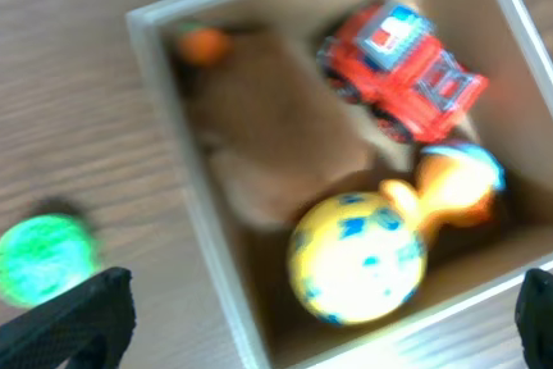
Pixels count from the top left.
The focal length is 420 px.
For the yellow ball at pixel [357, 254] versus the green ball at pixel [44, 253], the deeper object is the green ball.
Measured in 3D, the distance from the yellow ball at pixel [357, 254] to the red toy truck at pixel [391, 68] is 4.3 inches.
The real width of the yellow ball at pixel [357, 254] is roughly 2.5 inches.
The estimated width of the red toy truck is 2.4 inches.
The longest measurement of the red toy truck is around 3.6 inches.
